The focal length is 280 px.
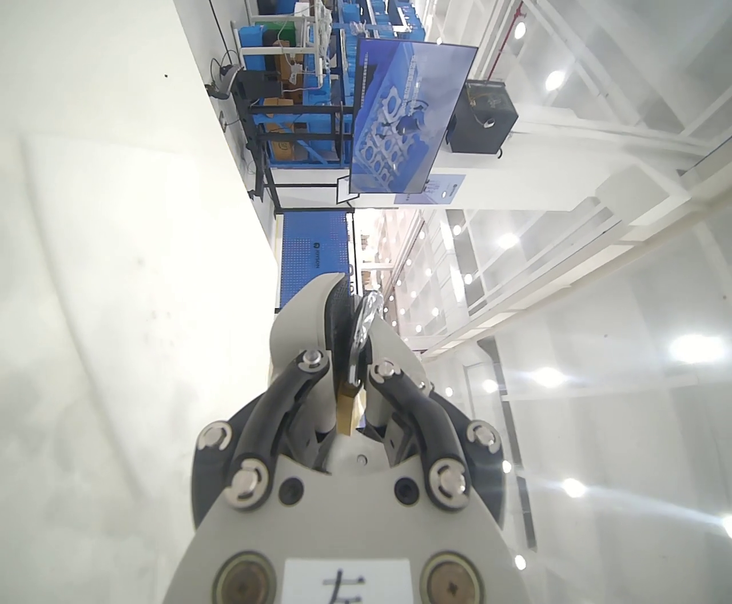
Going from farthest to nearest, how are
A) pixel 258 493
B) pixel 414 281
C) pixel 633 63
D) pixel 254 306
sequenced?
pixel 414 281
pixel 633 63
pixel 254 306
pixel 258 493

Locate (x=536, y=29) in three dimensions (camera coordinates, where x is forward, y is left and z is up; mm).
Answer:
(3420, -2512, 3781)

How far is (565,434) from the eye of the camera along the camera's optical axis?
3.607 m

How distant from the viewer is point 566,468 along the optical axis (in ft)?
11.609

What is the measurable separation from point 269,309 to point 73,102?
558 millimetres

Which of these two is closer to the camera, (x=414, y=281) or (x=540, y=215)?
(x=540, y=215)

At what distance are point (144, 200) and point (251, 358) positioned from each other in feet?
1.237

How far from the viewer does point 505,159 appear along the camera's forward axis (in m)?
3.107

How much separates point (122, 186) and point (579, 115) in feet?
15.522

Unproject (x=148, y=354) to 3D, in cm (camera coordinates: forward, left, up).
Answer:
(24.7, 19.2, -4.9)

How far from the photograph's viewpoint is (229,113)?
212.5 cm

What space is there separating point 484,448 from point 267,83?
2.673 metres

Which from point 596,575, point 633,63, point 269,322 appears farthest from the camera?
point 596,575

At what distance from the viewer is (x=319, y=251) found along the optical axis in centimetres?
366.6

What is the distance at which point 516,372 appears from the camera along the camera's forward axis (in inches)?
177.36

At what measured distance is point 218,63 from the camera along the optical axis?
1923mm

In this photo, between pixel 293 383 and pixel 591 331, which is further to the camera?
pixel 591 331

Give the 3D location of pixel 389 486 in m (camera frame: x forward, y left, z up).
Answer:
(0.061, -0.008, -0.042)

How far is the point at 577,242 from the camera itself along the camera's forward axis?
3.547 m

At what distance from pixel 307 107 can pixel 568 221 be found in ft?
12.005

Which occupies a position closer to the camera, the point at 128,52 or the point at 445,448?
the point at 445,448

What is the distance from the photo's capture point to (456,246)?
17.977 ft

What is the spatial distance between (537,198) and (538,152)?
2.139ft
